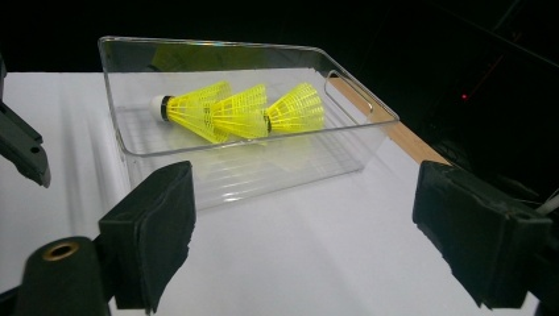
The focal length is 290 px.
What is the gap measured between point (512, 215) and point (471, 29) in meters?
1.256

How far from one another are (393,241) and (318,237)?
8.0cm

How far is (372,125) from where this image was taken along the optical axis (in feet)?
0.893

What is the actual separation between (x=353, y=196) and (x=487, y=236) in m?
0.245

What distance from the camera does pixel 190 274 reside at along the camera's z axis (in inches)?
8.08

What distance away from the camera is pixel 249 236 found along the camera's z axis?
0.788 ft

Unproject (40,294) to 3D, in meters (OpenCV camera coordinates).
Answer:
(-0.039, 0.022, 0.047)

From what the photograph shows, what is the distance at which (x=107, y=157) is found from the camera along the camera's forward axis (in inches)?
10.16

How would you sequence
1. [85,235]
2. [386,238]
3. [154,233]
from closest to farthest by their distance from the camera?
[154,233] < [85,235] < [386,238]

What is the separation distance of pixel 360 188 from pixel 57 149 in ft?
0.978

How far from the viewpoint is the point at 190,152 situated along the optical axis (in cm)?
18.3

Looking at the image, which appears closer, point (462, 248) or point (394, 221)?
point (462, 248)

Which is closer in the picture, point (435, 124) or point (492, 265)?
point (492, 265)

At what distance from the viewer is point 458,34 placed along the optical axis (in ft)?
3.865

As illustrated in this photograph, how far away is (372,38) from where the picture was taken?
51.79 inches

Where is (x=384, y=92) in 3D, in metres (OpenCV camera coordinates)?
(0.522, -0.323, 1.417)

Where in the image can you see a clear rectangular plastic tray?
(284, 174)

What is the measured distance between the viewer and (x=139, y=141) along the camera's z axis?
281 mm
